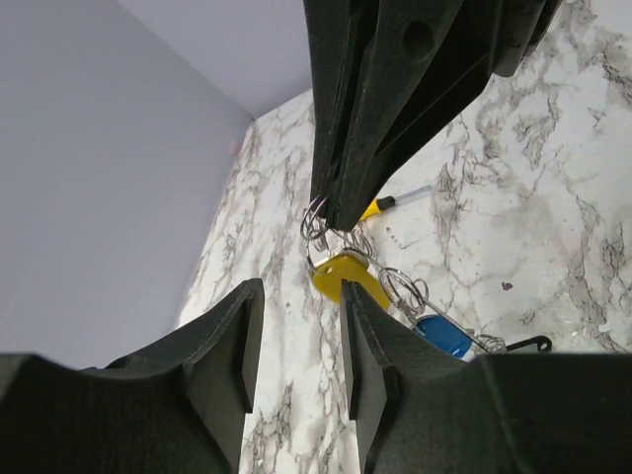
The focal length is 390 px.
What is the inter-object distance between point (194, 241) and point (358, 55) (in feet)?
2.319

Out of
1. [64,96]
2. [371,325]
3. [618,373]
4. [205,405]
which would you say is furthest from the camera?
[64,96]

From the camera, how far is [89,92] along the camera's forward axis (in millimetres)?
649

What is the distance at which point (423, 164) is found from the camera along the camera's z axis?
0.468 m

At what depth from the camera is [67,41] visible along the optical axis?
633 mm

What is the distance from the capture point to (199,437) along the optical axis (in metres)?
0.072

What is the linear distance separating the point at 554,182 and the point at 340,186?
29.9cm

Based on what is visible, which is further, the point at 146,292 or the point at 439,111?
the point at 146,292

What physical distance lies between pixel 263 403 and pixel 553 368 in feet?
1.552

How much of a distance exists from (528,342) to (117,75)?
2.478 feet

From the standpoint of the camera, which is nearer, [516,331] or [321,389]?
[516,331]

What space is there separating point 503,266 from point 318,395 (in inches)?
9.01

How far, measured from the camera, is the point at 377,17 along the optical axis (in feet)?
0.310

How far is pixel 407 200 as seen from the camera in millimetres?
458

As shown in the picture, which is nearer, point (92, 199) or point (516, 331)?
point (516, 331)

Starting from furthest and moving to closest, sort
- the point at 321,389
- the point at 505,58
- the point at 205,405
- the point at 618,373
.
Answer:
the point at 321,389, the point at 505,58, the point at 205,405, the point at 618,373

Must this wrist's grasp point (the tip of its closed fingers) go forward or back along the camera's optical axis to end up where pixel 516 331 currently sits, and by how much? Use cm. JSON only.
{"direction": "forward", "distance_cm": 16.3}

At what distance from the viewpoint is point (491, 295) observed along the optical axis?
1.116 ft

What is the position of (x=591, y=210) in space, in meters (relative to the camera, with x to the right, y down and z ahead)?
(0.225, -0.026, 0.317)

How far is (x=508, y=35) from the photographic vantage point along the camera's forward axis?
11.4 cm

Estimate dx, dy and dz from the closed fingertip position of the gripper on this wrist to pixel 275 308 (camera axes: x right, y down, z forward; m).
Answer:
(-0.054, 0.072, 0.379)

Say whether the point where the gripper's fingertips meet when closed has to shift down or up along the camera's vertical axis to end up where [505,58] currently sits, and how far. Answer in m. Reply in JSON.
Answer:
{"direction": "up", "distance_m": 0.079}

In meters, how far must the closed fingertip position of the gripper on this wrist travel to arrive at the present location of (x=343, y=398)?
0.281

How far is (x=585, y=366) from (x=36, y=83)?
2.516ft

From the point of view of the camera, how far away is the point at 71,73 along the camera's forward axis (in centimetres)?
63.1

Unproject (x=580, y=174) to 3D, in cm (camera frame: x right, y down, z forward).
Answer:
(23.0, -6.0, 33.7)

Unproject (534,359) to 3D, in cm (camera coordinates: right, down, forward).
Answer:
(1.9, 1.0, 3.4)
